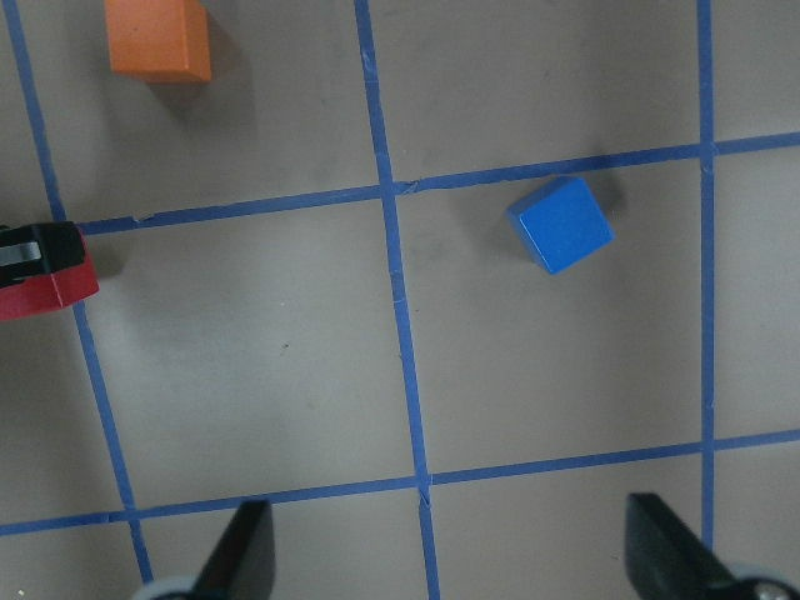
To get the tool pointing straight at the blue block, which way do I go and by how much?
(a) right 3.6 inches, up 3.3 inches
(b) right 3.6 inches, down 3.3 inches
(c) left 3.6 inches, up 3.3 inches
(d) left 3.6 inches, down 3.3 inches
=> a
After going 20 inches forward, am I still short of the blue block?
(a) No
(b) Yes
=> a
